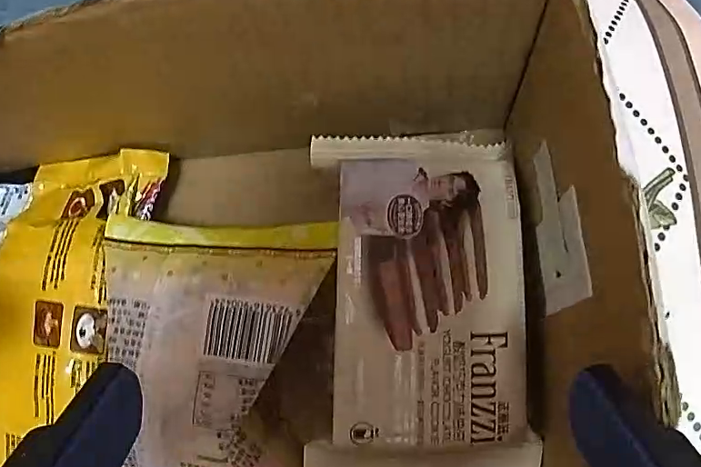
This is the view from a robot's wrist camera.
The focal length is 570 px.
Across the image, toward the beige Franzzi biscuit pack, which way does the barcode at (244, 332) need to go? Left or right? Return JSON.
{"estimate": "right"}
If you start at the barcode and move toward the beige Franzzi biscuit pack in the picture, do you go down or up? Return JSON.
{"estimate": "up"}
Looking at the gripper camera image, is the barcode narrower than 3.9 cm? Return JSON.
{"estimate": true}
